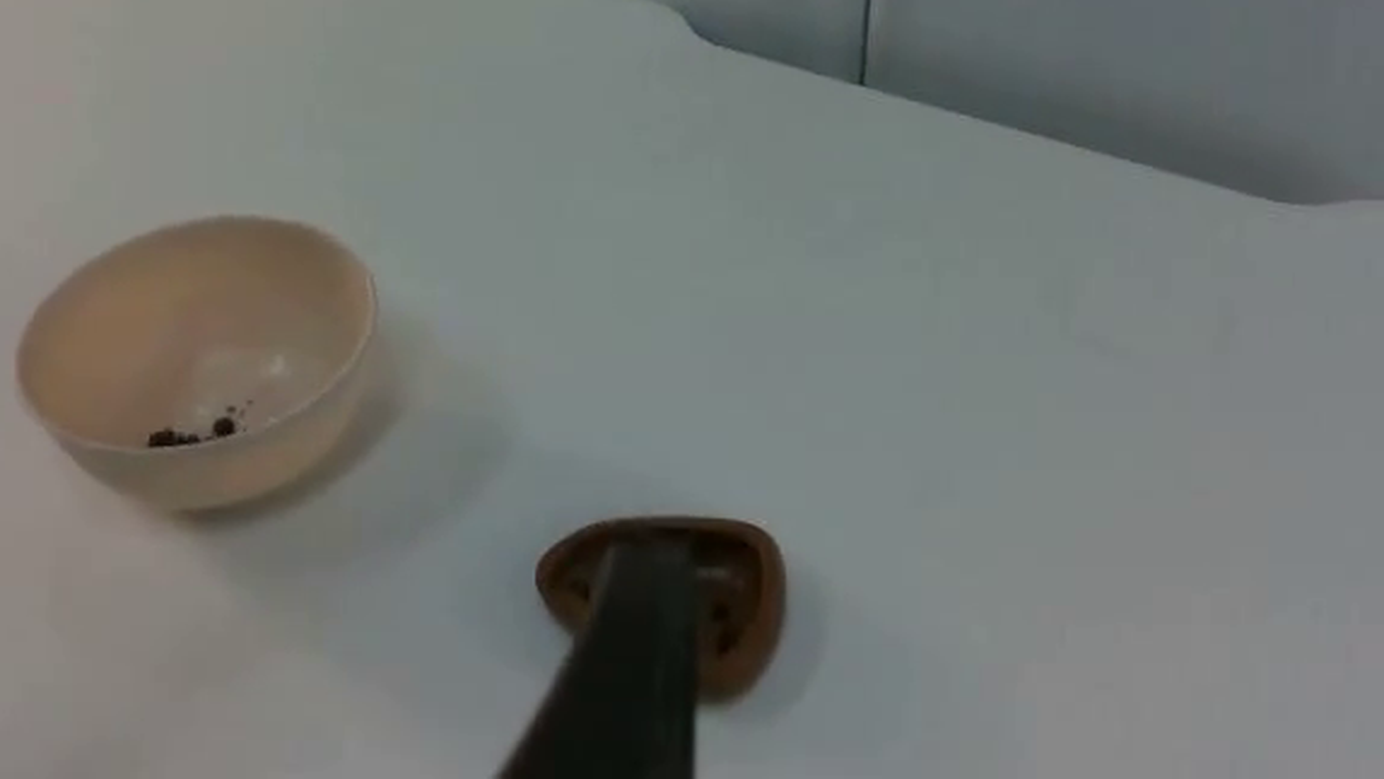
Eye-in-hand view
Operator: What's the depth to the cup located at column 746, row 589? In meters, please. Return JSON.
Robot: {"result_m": 0.541}
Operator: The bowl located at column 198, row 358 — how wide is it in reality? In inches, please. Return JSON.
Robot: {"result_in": 5.4}
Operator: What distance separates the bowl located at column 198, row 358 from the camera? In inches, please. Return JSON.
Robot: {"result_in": 26.2}
